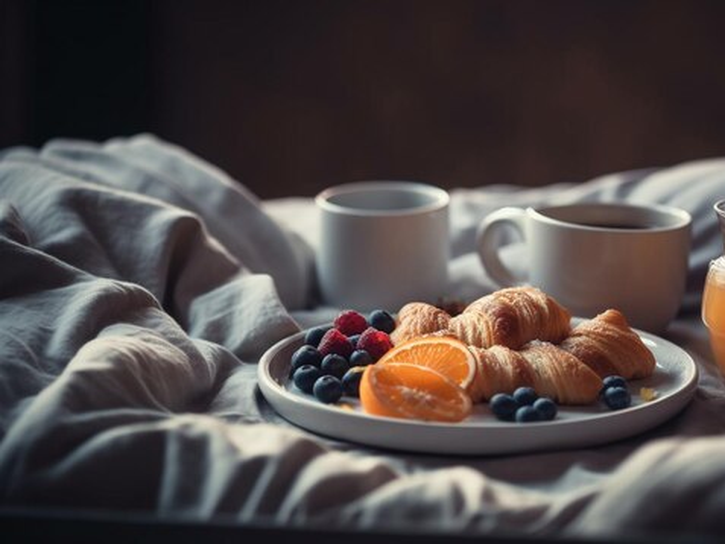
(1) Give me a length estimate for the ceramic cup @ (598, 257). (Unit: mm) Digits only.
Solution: 146
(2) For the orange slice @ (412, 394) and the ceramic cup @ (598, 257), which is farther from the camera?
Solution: ceramic cup
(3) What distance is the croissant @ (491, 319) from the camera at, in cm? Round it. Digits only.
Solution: 112
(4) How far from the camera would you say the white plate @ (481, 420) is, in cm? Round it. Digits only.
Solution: 105
